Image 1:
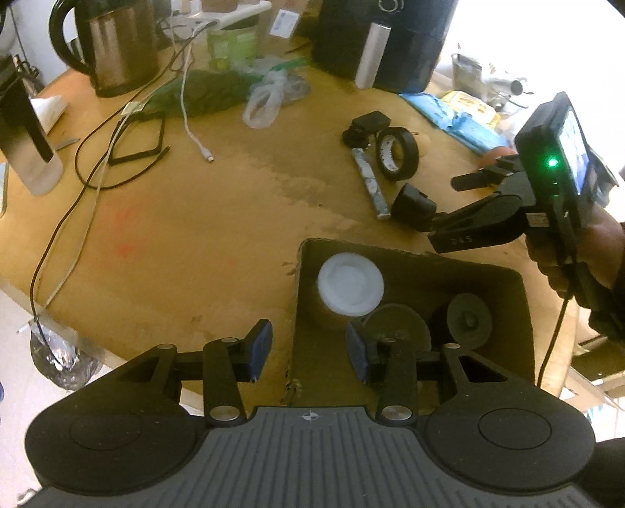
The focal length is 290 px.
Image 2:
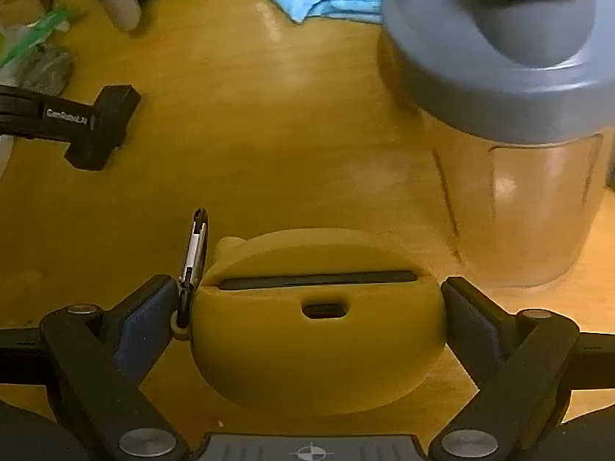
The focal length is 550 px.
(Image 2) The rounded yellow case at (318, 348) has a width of 57 millimeters.
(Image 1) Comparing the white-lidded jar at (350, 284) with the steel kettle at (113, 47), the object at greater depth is the steel kettle.
